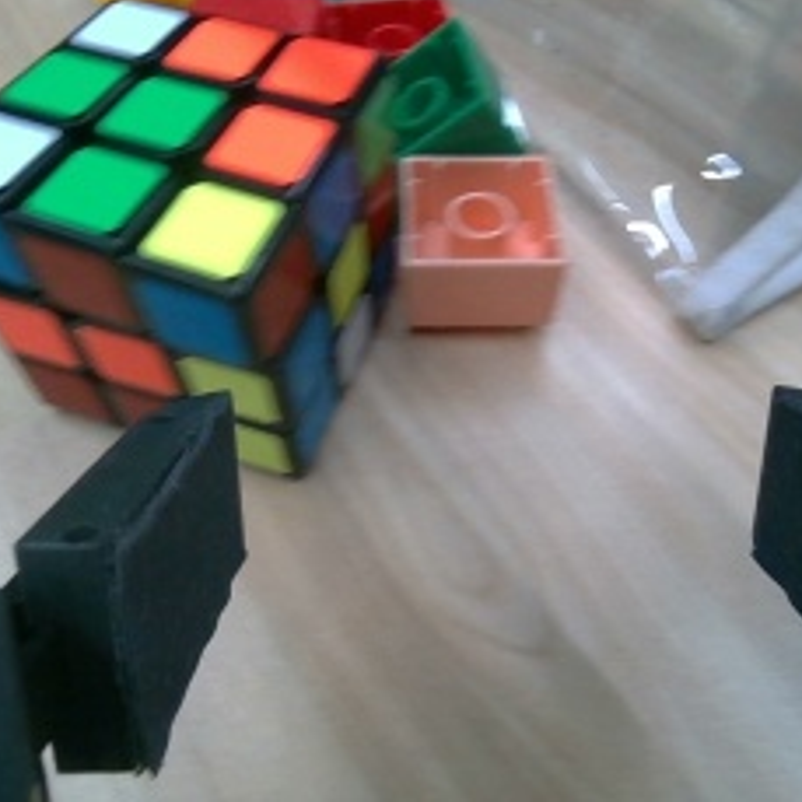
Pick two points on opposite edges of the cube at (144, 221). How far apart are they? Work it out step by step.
Physical size ≈ 7.4 cm
Opposite edges: (90, 414), (202, 16)
Size in the image = √((202 − 90)² + (414 − 16)²) = 413 px
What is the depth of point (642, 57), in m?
0.228
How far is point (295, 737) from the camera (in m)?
0.122
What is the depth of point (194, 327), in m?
0.110
